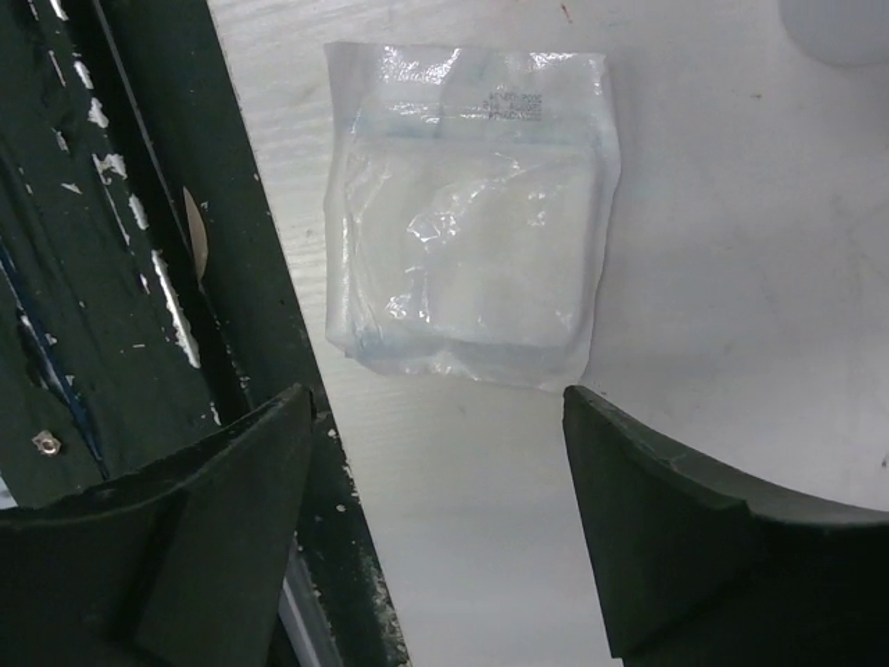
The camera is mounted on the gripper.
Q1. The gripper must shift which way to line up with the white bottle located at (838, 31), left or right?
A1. Right

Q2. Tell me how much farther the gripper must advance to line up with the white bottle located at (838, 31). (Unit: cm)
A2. 8.3 cm

